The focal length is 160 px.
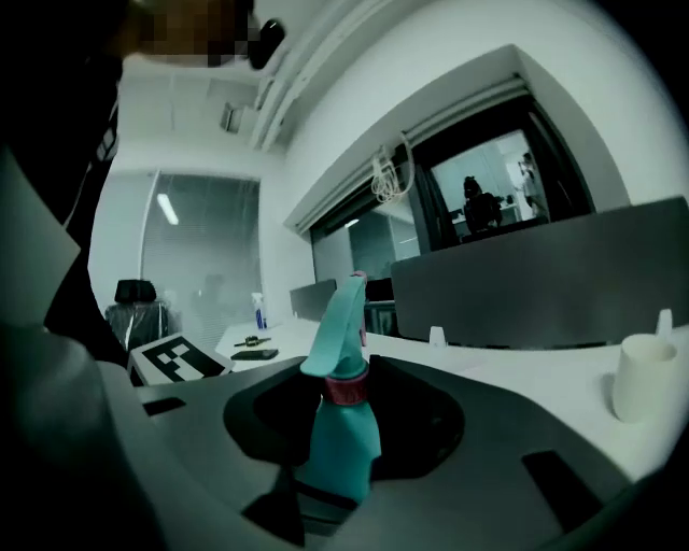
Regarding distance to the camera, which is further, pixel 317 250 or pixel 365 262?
pixel 317 250

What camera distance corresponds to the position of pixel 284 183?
1722 mm

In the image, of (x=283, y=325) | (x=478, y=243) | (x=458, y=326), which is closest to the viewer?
(x=478, y=243)

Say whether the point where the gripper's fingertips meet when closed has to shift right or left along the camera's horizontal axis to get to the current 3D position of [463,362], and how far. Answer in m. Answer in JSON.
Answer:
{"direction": "right", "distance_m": 0.258}

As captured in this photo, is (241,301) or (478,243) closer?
(478,243)

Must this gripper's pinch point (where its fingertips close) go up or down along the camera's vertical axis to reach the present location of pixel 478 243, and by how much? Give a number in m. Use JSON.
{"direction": "up", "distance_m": 0.124}

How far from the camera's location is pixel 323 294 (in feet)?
2.896

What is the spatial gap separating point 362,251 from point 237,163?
5.762 feet

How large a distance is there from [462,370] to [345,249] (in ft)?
5.013

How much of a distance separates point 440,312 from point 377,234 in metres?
1.059

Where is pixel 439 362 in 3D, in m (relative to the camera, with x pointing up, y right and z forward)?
(-0.190, 0.208, 0.309)

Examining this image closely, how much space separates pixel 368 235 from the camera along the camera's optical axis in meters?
1.418

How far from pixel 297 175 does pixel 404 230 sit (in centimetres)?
113.6

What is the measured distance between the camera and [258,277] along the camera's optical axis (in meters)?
1.537

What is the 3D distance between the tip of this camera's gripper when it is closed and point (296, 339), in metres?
0.634

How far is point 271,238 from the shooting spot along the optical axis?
163.0cm

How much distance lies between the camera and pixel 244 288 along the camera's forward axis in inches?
57.10

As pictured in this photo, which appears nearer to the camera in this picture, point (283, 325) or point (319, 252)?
point (283, 325)

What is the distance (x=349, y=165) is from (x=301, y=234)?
3.468ft

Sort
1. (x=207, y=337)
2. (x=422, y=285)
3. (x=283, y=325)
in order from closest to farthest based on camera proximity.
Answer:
(x=422, y=285), (x=283, y=325), (x=207, y=337)

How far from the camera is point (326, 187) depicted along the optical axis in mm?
1181

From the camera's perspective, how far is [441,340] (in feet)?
1.200

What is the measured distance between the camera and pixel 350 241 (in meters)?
1.617

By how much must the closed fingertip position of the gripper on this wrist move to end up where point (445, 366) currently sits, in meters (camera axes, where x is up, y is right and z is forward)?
(-0.136, 0.216, 0.181)

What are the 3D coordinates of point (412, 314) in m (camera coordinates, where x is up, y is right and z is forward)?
(-0.109, 0.193, 0.444)

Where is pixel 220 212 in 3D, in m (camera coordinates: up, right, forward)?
(0.653, -1.276, 1.350)

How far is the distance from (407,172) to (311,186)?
2.399 feet
